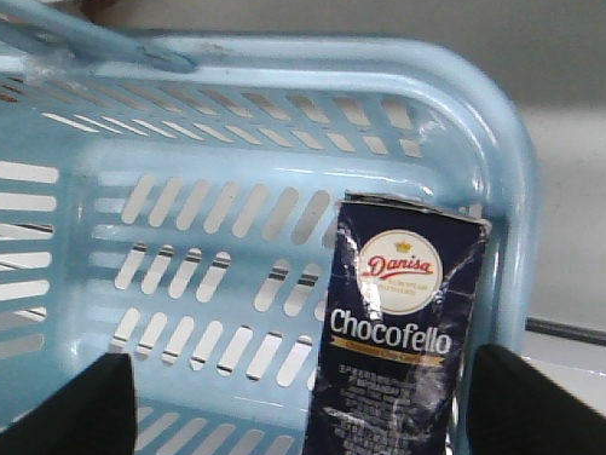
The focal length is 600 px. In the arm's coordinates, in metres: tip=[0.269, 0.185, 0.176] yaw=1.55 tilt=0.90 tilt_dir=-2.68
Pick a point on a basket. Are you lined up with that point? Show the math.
Basket: pixel (215, 108)
Where the gripper would land, going straight down: (383, 419)
Offset right in the image ≈ -0.065 m
Offset up in the image ≈ 0.121 m
Image right, in the arm's axes = (cos(yaw), sin(yaw)) = (cos(1.55), sin(1.55)) = (0.021, 1.000)
Image up, in the arm's axes = (-sin(yaw), cos(yaw)) = (-1.000, 0.021)
Move = offset right × image right + offset up × image up = -0.065 × (0.021, 1.000) + 0.121 × (-1.000, 0.021) = (-0.122, -0.062) m
Goal = tip + move = (0.269, 0.185) + (-0.122, -0.062) = (0.147, 0.123) m
Distance to move = √((-0.122)² + (-0.062)²) = 0.137 m
Lined up (within 0.02 m)? 0.137 ≥ 0.02, so no
